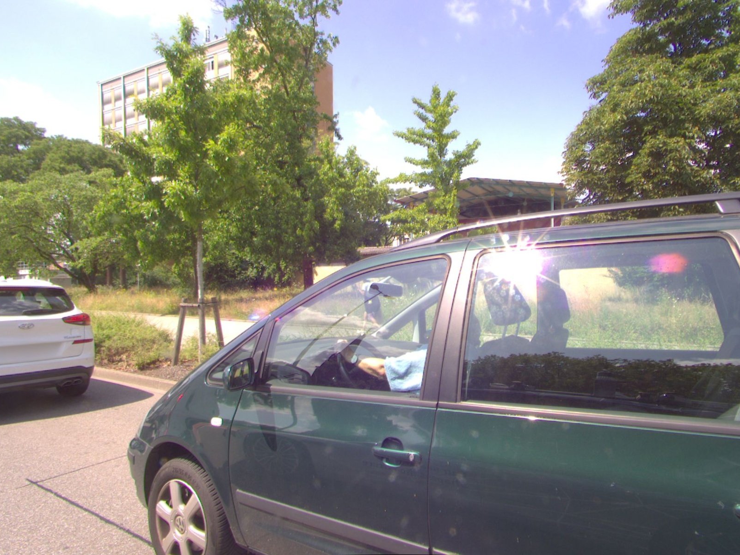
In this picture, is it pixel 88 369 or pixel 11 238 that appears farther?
pixel 11 238

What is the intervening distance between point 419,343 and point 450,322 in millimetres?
1150

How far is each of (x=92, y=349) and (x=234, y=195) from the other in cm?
335

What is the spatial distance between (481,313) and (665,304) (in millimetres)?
588

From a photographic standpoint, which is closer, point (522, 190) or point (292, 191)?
point (292, 191)

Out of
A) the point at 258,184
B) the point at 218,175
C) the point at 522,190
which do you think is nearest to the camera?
the point at 218,175

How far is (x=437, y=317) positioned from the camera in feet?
6.53

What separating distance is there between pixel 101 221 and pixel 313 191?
326 inches

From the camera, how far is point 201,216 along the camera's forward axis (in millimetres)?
7673

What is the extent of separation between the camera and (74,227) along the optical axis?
32.8 metres

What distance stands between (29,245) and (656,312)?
124 feet

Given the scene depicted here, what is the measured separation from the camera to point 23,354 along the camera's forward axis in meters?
5.69

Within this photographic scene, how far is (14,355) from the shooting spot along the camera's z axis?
5632mm

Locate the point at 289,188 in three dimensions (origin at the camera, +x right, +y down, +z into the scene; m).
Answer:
(-1.58, -1.70, 9.15)

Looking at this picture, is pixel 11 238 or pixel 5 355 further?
pixel 11 238

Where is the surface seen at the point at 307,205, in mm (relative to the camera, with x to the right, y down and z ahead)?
(-2606, -2934, 19618)

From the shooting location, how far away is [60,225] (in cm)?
3225

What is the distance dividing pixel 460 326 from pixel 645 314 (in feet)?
3.33

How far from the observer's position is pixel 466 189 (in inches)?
642

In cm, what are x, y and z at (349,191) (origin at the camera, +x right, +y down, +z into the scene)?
(-78, -327, 1815)

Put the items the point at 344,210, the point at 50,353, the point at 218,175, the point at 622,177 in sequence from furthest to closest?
the point at 344,210 → the point at 622,177 → the point at 218,175 → the point at 50,353

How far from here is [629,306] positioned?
1.31 m

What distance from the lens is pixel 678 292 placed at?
133cm
